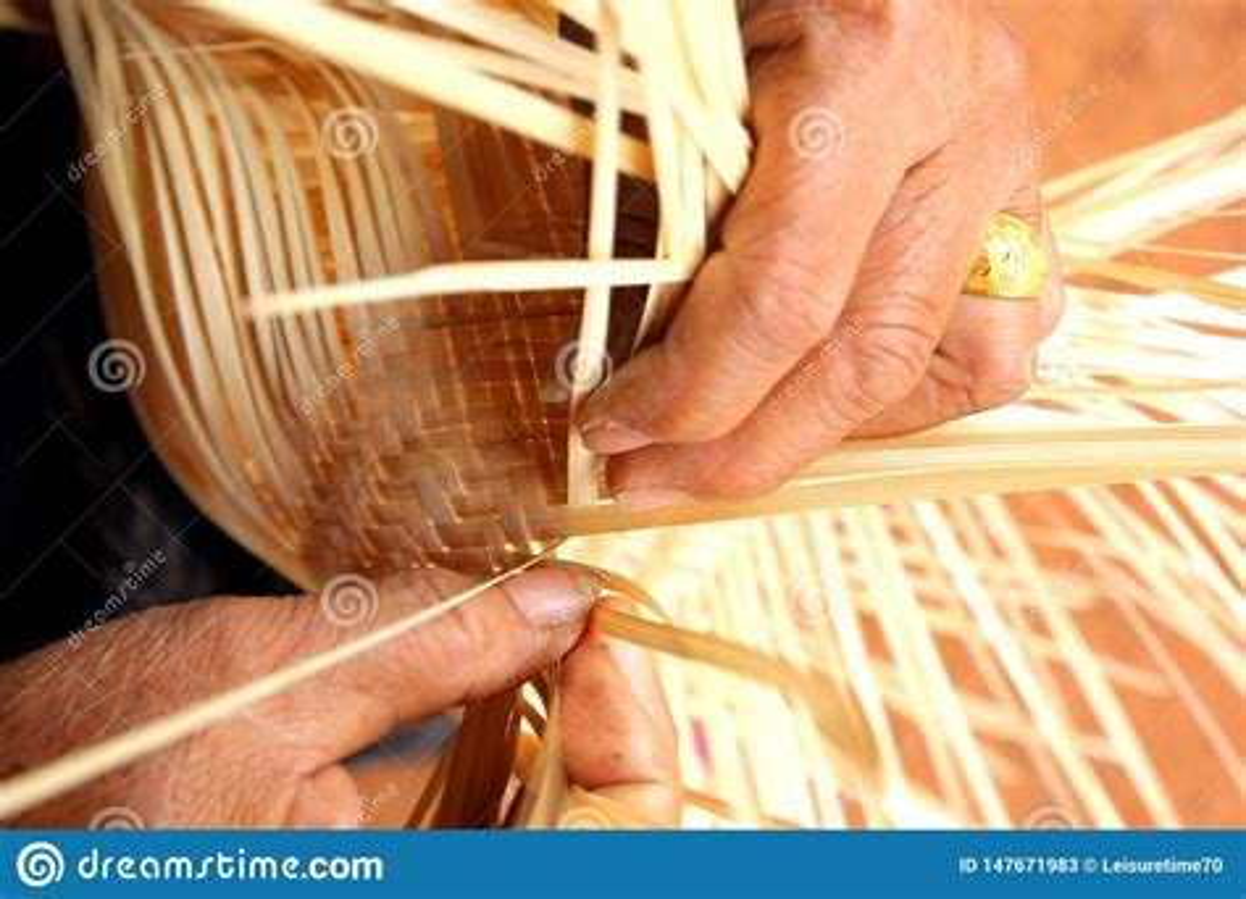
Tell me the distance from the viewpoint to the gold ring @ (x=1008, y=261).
Roughly 15.9 inches from the viewpoint.
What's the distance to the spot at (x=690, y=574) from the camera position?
Estimated at 18.8 inches.
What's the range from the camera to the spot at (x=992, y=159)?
It's about 15.0 inches away.
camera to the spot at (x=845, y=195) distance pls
About 13.4 inches.
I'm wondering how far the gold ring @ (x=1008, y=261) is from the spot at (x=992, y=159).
Around 1.1 inches, point to point.
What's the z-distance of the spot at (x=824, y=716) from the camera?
It's 14.9 inches away.
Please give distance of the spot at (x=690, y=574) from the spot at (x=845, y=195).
6.1 inches or so.
